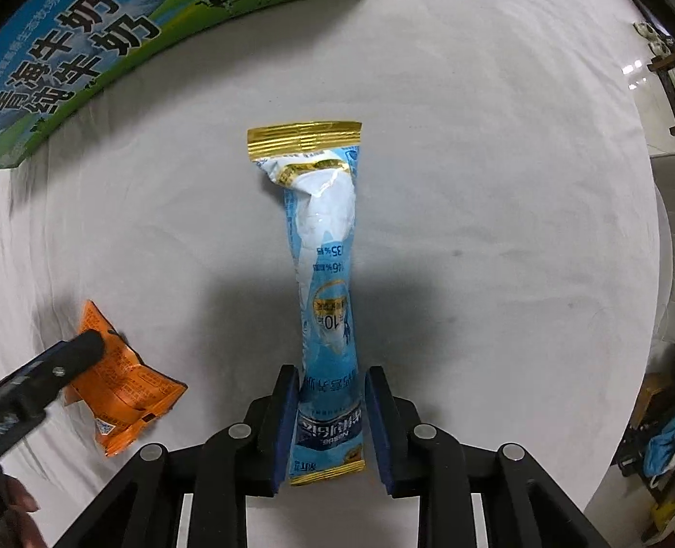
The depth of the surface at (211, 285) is 135 mm.
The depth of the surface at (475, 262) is 121 mm.
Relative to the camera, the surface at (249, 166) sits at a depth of 126 mm.
